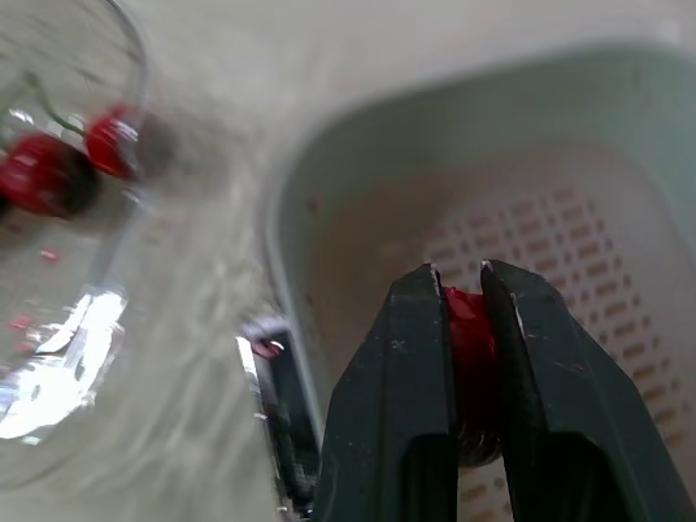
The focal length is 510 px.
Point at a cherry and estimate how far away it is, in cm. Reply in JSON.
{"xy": [47, 178], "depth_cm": 18.1}
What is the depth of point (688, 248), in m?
0.20
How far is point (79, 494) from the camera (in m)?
0.16
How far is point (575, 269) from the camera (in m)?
0.19
